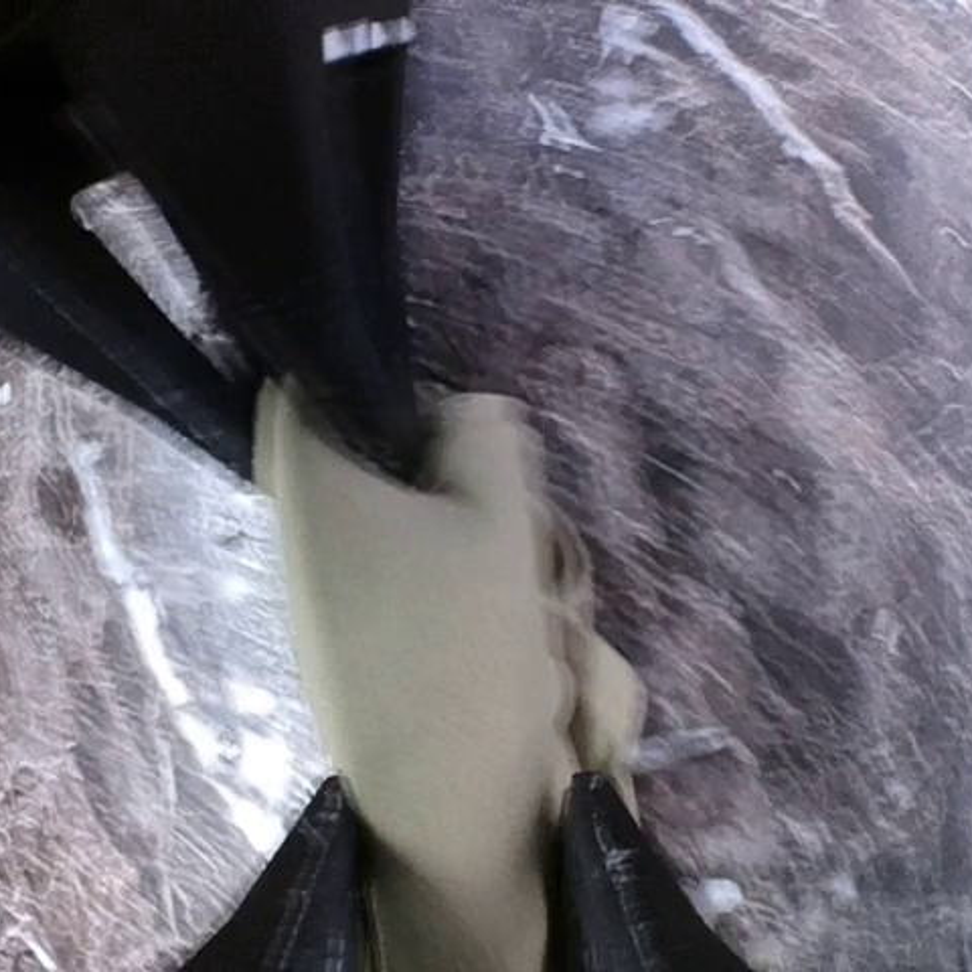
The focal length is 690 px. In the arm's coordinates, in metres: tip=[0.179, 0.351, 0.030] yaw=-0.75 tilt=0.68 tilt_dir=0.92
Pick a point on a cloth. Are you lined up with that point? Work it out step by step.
Cloth: at (462, 679)
Going straight down, the gripper lands at: (461, 838)
Gap right in the picture ≈ 0.002 m
Gap up in the picture ≈ 0.025 m
Picture right, in the arm's axes = (cos(yaw), sin(yaw)) = (cos(-0.75), sin(-0.75)) = (0.732, -0.682)
Picture up, in the arm's axes = (-sin(yaw), cos(yaw)) = (0.682, 0.732)
Move = gap right × picture right + gap up × picture up = 0.002 × (0.732, -0.682) + 0.025 × (0.682, 0.732) = (0.019, 0.017) m
New position = tip + move = (0.179, 0.351) + (0.019, 0.017) = (0.198, 0.368) m
Length of the move = √(0.019² + 0.017²) = 0.025 m
Lined up (within 0.02 m)? 0.025 ≥ 0.02, so no
